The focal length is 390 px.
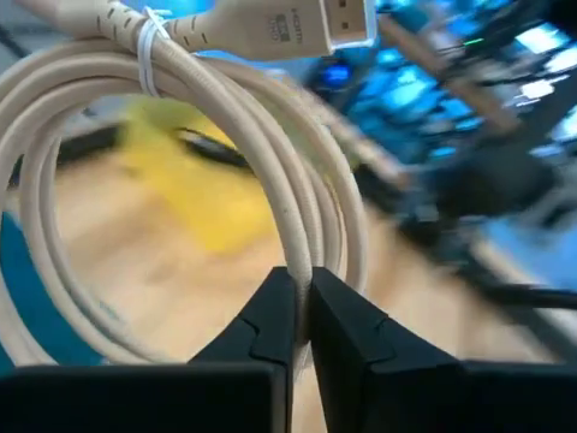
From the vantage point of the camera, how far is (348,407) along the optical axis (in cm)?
6.8

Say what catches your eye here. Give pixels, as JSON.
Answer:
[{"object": "USB plug", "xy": [346, 18]}]

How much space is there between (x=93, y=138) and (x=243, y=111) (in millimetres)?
360

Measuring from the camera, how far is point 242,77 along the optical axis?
0.373ft

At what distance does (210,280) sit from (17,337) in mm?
249

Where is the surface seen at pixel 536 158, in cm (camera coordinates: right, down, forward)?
(32.6, -7.7, 53.0)

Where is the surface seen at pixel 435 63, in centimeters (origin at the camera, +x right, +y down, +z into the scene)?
(62.5, -65.3, 169.8)

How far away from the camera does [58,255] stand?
142mm

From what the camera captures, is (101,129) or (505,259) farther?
(505,259)

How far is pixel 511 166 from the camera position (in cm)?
53.0

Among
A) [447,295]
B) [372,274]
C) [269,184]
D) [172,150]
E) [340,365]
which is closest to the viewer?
[340,365]

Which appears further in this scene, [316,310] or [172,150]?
[172,150]

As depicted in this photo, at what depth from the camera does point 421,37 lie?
72.06 inches

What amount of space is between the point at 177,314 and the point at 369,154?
51.1 centimetres

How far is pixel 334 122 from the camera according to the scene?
29.78 inches

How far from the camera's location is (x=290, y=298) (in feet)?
0.275

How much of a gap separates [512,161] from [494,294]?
21.1 centimetres

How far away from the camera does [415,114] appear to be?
274.2 cm
